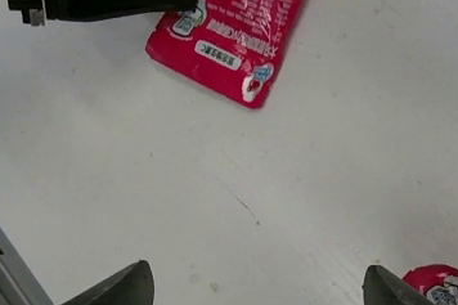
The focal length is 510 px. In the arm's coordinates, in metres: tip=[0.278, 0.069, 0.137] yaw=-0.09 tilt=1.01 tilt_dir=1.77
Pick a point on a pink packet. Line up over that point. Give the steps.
Pink packet: pixel (228, 43)
Where the gripper would land: (364, 267)
Gap right in the picture ≈ -0.077 m
Gap up in the picture ≈ 0.128 m
Picture right, in the arm's axes = (cos(yaw), sin(yaw)) = (cos(-0.09), sin(-0.09)) = (0.996, -0.090)
Picture up, in the arm's axes = (-sin(yaw), cos(yaw)) = (0.090, 0.996)
Move = gap right * picture right + gap up * picture up = -0.077 * (0.996, -0.090) + 0.128 * (0.090, 0.996) = (-0.065, 0.134) m
Goal = tip + move = (0.278, 0.069) + (-0.065, 0.134) = (0.213, 0.203) m
Length of the move = sqrt((-0.065)^2 + 0.134^2) = 0.149 m
Lined up to begin with (within 0.02 m)? 0.149 >= 0.02, so no
